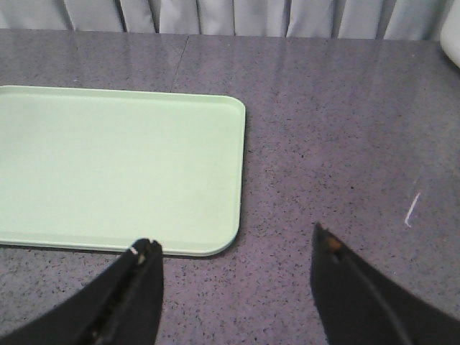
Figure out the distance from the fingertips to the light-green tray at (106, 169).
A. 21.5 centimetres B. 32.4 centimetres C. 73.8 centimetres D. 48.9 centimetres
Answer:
B. 32.4 centimetres
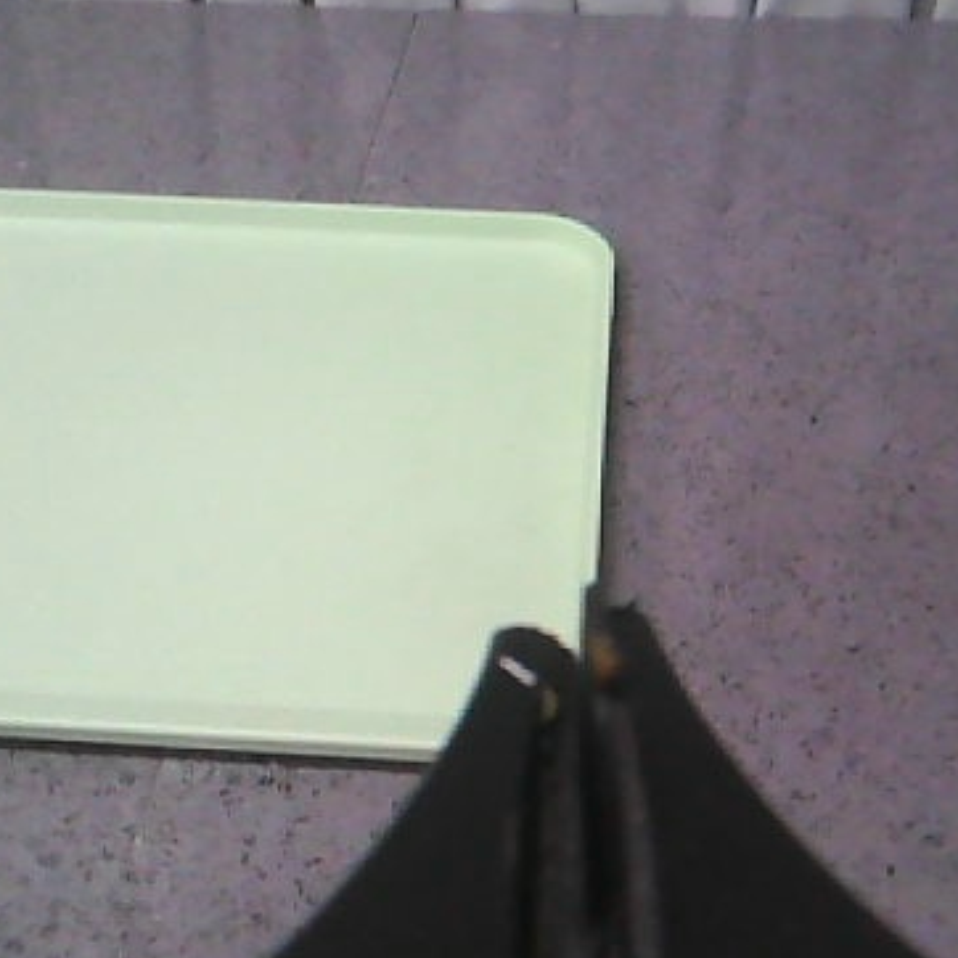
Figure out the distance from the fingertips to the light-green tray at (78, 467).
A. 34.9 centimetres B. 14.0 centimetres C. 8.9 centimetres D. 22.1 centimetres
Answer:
A. 34.9 centimetres
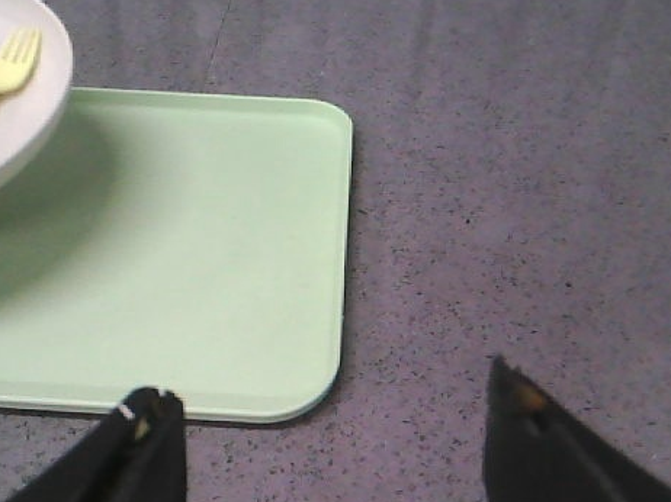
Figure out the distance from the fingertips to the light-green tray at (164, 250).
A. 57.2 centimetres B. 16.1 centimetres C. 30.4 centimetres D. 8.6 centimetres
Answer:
C. 30.4 centimetres
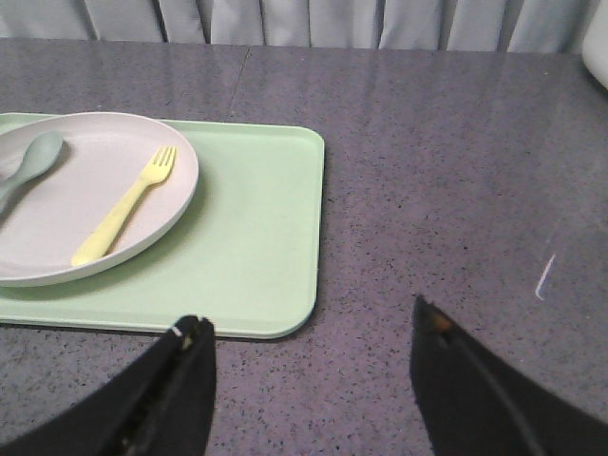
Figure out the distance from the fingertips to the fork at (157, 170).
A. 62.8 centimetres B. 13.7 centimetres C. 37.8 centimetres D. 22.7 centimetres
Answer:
C. 37.8 centimetres
